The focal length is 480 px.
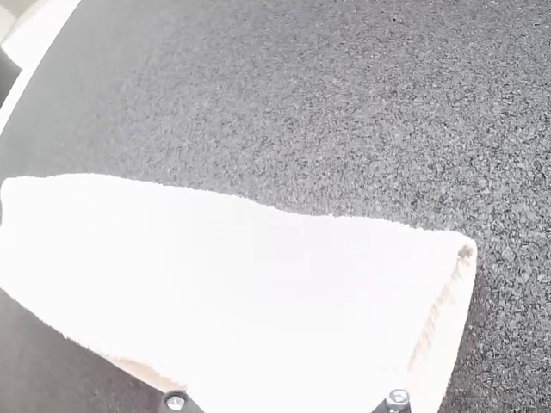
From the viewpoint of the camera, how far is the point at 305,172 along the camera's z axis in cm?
23.6

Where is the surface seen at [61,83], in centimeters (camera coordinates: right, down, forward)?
(-28.8, -17.4, 53.8)

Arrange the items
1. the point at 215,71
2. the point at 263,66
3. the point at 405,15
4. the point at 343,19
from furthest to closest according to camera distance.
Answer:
the point at 215,71
the point at 263,66
the point at 343,19
the point at 405,15

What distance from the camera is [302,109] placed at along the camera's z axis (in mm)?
256

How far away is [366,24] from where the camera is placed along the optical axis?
0.846ft

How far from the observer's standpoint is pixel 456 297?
160 millimetres

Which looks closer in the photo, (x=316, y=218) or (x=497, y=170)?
(x=497, y=170)

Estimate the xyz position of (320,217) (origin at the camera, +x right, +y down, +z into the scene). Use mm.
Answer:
(17, 1, 213)

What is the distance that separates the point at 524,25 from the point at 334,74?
0.376 feet

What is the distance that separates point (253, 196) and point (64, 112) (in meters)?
0.34

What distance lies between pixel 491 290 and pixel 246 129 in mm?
170

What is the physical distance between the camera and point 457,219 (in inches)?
7.11

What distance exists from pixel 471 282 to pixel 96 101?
0.39 meters

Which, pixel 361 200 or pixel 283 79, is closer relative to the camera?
pixel 361 200

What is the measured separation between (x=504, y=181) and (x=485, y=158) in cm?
1.4

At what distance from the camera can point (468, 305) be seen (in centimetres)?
16.0

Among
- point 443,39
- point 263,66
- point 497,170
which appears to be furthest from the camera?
point 263,66

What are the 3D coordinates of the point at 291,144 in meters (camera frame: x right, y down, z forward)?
(0.005, -0.038, 0.250)

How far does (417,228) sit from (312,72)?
12.3cm

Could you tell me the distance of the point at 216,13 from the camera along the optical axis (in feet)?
1.20

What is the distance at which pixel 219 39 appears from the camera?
1.118 feet

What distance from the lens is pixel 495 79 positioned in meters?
0.19

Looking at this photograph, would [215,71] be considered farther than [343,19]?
Yes
